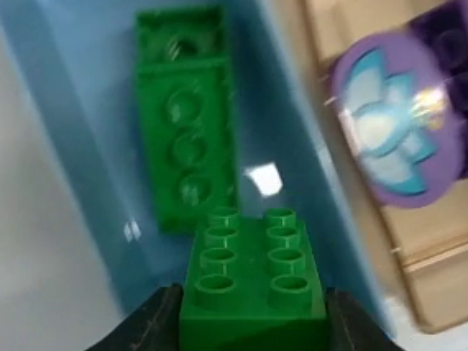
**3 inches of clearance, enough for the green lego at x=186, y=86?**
Yep

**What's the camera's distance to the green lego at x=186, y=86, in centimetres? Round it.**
~22 centimetres

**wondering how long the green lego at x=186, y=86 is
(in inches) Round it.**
~3 inches

